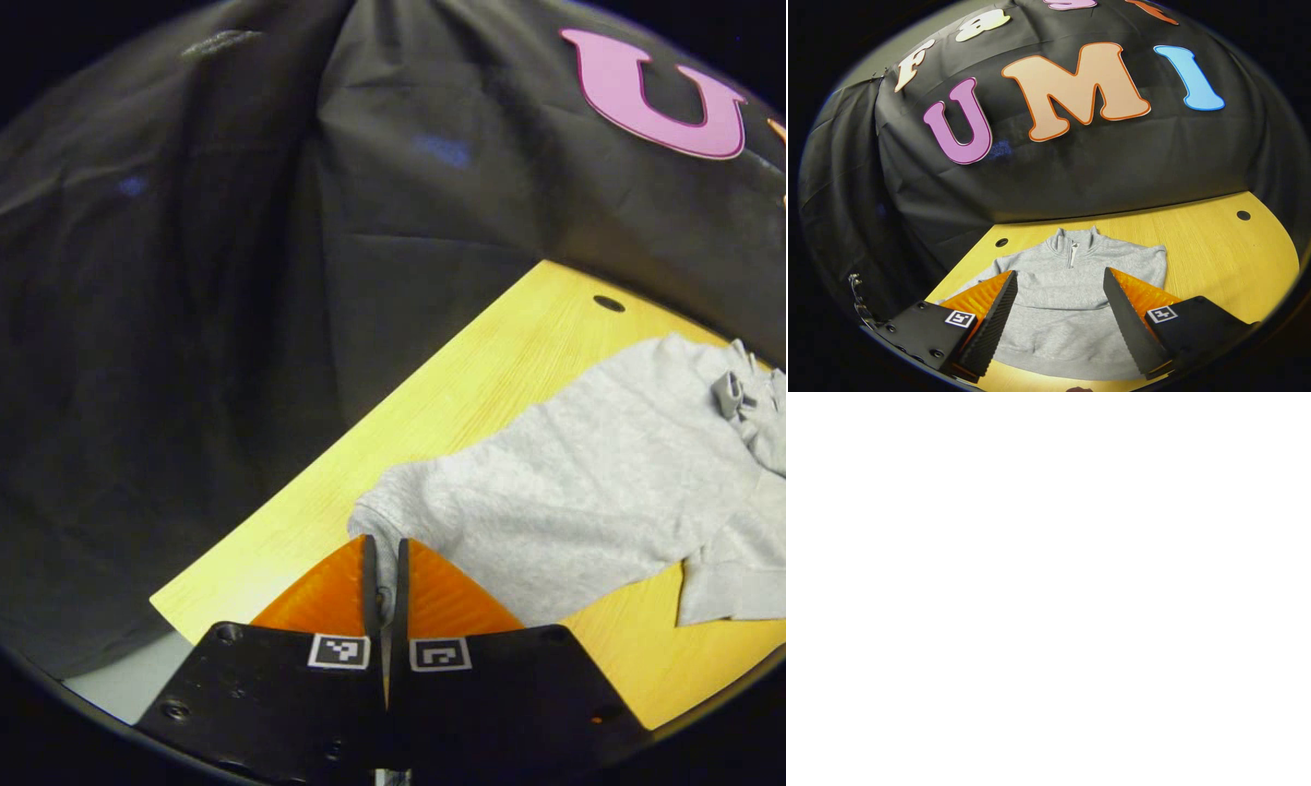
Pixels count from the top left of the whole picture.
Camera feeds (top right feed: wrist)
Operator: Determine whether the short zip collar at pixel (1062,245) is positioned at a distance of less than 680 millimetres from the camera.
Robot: Yep
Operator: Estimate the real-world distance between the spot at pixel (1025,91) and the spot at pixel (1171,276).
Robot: They're about 670 millimetres apart.
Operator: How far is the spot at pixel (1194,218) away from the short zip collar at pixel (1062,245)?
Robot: I get 439 millimetres.
